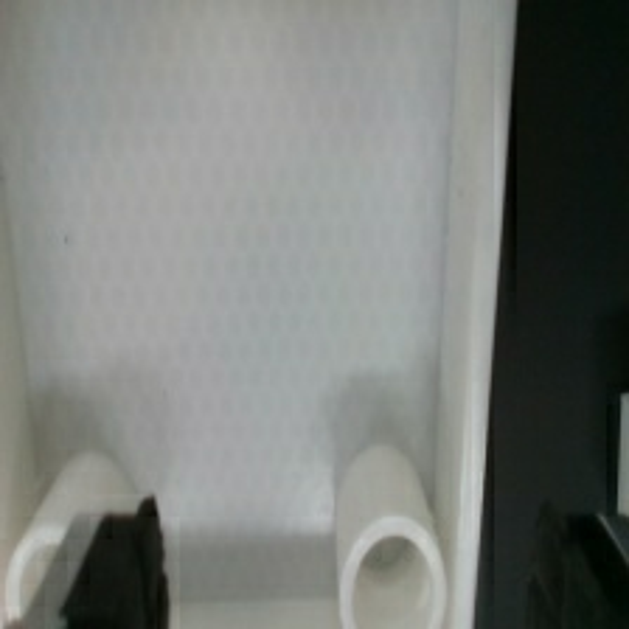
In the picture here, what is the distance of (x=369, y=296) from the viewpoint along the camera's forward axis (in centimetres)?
14.9

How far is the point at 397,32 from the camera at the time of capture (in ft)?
0.444

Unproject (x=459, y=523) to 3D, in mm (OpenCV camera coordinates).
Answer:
(43, 37, 136)

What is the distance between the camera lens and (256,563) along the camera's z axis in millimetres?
165

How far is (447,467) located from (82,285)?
12.4 cm

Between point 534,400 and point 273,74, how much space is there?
11.1 cm

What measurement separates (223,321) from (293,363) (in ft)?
0.082

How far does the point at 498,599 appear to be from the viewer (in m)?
0.174

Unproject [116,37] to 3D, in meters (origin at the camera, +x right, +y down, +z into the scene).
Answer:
(-0.060, -0.046, 0.133)

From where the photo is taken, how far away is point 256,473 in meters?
0.159

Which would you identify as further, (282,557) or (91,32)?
(282,557)

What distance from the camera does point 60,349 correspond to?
148 mm

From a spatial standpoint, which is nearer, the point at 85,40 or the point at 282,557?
the point at 85,40

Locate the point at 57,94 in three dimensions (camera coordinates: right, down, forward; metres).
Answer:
(-0.079, -0.037, 0.135)

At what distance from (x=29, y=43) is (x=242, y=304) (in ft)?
0.251

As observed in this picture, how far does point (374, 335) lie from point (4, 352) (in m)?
0.121

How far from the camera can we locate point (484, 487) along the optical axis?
0.541 feet

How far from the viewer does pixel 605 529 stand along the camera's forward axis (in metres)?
0.073

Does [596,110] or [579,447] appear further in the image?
[579,447]

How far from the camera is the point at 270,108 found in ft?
0.452
